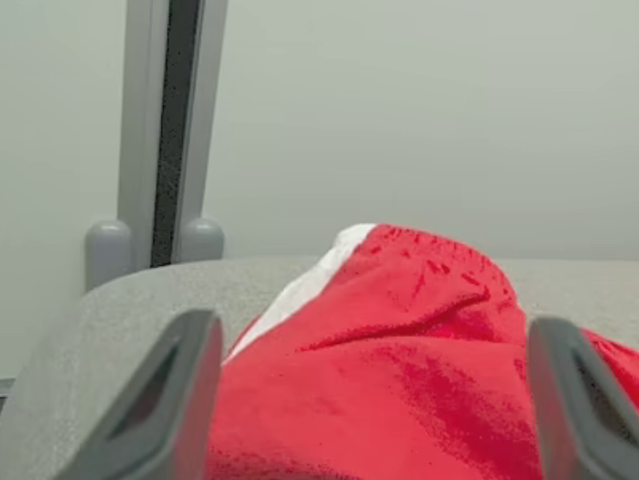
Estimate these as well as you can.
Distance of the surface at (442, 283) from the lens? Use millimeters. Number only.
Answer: 248
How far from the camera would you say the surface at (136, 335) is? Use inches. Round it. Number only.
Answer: 15
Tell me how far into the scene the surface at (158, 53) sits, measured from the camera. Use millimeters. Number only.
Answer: 638
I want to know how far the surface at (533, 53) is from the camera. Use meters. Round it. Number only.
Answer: 0.74
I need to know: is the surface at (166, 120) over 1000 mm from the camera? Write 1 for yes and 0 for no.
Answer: 0
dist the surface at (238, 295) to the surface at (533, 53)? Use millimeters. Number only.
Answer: 463
